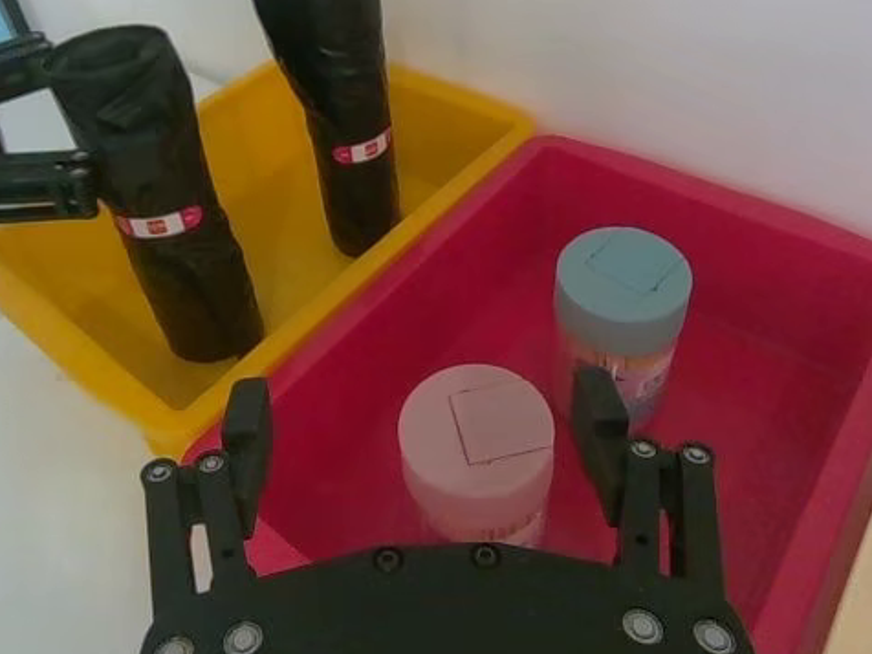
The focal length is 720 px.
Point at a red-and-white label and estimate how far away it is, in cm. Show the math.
Position in the image: (152, 226)
Opposite edges: (121, 230), (200, 218)
Apparent span = sqrt((200 - 121)^2 + (230 - 218)^2) = 80 px
Real span: about 3.3 cm
Distance from the camera = focal length * real span / apparent span = 720 * 3.3 / 80 = 29.7 cm
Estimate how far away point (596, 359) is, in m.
0.272
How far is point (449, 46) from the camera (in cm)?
40.4
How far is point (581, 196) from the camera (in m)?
0.358
